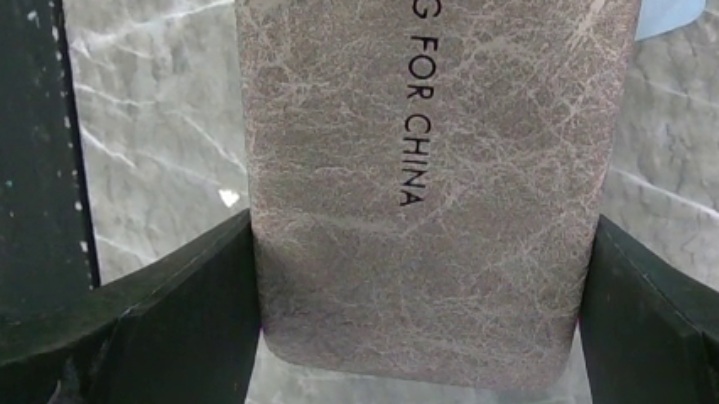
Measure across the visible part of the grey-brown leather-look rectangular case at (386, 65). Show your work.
Actual size ≈ 6.3 cm
Edge pixels: (242, 65), (625, 65)
Size in the image = 625 - 242 = 383 px
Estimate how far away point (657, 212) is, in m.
0.286
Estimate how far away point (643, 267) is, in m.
0.107
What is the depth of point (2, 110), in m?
0.314
